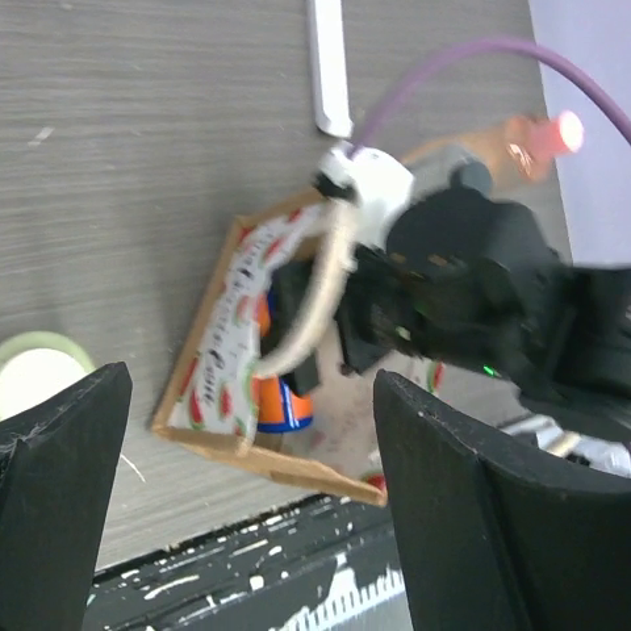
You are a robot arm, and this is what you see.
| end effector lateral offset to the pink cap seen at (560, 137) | right 25 centimeters |
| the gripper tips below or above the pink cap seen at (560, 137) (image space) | below |
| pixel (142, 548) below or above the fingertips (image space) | below |
